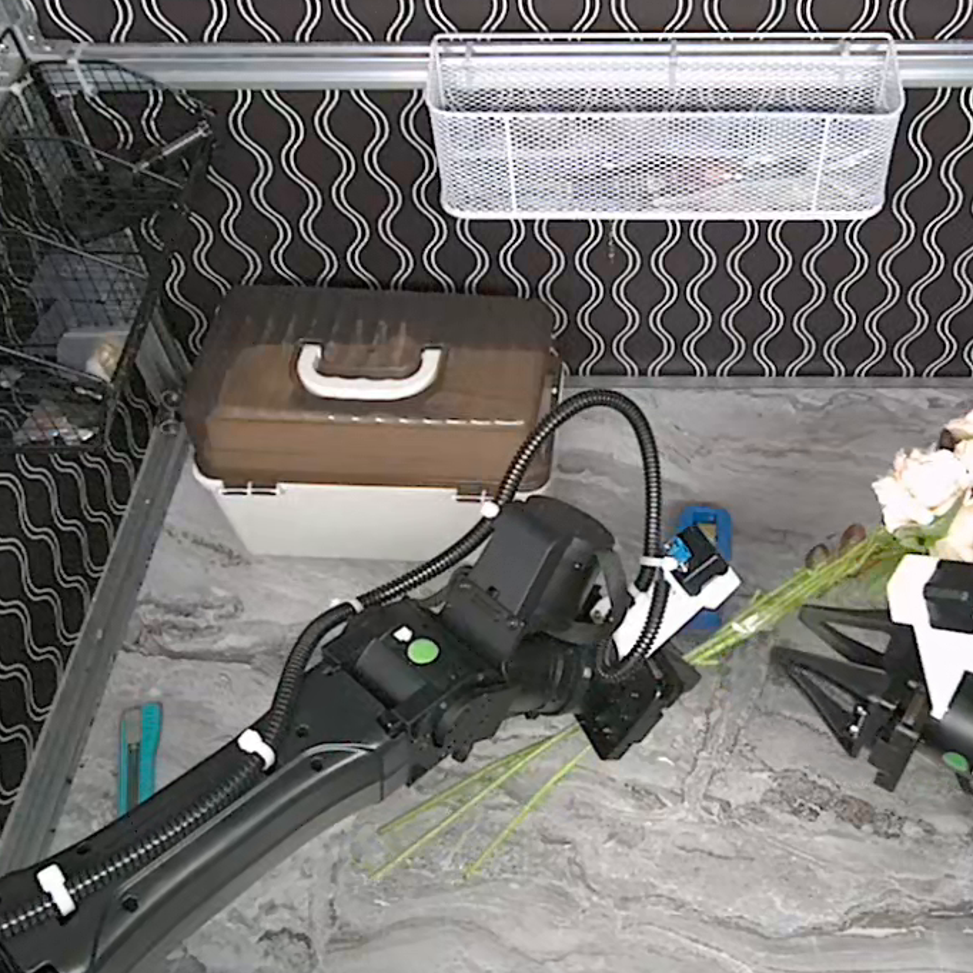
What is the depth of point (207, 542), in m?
1.082
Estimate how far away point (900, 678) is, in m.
0.619
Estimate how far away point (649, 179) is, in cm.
90.9
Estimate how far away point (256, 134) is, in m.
1.034
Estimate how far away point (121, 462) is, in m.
1.158
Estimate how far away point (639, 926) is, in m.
0.849
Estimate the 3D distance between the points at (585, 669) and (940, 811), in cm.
43.5
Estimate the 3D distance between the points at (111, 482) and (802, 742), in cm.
76.8
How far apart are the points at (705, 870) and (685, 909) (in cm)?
3.7
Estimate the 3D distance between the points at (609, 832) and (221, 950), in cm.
32.0
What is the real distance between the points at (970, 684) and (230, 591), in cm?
72.7
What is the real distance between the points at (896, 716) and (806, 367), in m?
0.704
